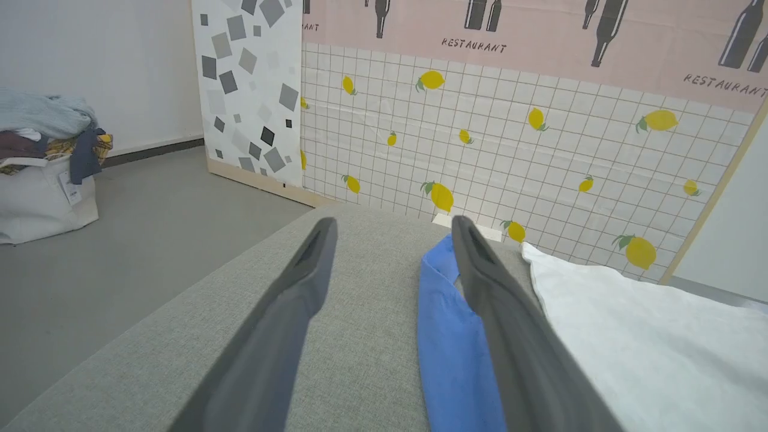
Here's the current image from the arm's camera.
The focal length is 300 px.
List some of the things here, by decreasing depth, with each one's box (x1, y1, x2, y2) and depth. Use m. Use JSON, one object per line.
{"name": "blue cloth", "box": [70, 127, 106, 185], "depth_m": 0.956}
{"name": "white cloth", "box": [523, 243, 768, 432], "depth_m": 0.277}
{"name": "blue cloth", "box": [418, 235, 506, 432], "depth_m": 0.230}

